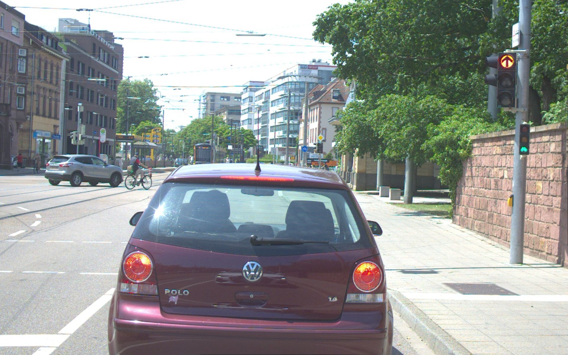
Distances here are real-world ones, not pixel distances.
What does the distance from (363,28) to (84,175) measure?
26.6 meters

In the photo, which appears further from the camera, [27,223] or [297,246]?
[27,223]

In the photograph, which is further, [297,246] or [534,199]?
[534,199]

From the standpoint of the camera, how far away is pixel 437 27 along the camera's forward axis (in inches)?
1034

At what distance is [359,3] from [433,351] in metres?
22.9

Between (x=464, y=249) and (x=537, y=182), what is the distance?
1943mm

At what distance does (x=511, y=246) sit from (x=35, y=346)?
12.4 m

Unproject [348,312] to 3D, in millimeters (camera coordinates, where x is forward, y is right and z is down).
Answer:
(5417, 352, 734)

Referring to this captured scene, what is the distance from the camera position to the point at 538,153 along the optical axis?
1480 centimetres

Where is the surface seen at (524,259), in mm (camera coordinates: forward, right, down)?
(15055, 3595, 1260)

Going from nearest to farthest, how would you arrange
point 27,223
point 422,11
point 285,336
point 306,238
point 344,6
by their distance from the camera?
point 285,336
point 306,238
point 27,223
point 422,11
point 344,6

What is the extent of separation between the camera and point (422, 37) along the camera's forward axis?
87.7 feet

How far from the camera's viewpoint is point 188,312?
5391mm

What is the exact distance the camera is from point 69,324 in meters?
8.95

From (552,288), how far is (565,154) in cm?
387

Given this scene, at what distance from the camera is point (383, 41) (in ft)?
88.9

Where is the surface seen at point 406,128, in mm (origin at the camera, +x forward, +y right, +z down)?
(40432, 4972, -1798)

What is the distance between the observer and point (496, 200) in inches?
793

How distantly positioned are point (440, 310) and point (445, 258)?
6.41 m

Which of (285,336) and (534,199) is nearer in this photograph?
(285,336)

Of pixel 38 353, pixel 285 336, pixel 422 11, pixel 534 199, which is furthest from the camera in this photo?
pixel 422 11

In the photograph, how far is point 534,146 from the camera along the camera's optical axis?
1484 cm

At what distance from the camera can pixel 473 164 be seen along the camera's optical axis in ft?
73.6
